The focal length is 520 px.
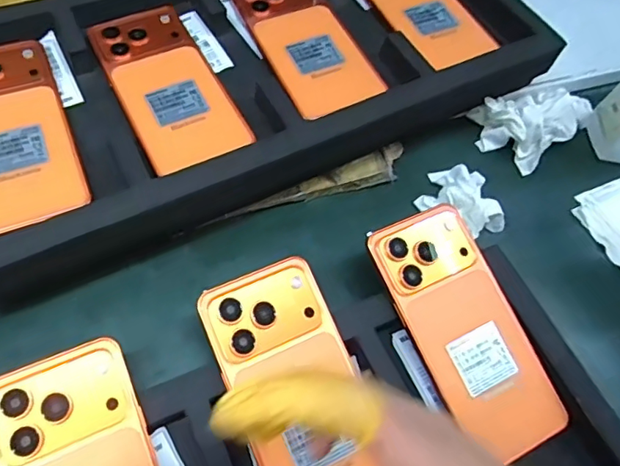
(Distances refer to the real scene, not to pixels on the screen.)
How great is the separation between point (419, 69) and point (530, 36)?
0.341 feet

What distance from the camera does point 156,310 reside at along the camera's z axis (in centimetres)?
36.2

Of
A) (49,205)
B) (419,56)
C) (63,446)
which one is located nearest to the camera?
(63,446)

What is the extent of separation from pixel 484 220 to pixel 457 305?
0.099m

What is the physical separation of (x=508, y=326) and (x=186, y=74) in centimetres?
29.8

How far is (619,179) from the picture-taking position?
47.0 cm

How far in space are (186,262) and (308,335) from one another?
11.4 cm

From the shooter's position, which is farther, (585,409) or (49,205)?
(585,409)

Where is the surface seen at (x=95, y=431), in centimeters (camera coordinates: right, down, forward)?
(-11.8, 10.8, 28.1)

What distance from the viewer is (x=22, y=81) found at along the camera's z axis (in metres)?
0.360

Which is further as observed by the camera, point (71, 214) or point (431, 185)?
point (431, 185)

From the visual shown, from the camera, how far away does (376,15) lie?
0.443 meters

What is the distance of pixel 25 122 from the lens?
13.53 inches

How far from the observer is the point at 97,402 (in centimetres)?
28.5

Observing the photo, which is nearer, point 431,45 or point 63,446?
point 63,446

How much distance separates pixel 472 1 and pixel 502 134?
0.119m

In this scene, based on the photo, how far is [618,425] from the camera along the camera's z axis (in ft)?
1.143

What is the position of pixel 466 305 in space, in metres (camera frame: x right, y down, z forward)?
(0.106, 0.049, 0.365)

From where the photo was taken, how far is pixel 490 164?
0.477 m

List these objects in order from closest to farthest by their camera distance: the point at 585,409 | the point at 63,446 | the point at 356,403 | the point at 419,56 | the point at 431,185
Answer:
the point at 356,403, the point at 63,446, the point at 585,409, the point at 419,56, the point at 431,185

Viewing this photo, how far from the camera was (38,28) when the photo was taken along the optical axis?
0.387 meters

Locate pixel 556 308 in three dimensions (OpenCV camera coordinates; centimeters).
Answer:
(20.9, 6.3, 46.0)

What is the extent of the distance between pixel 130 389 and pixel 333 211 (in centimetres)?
21.1
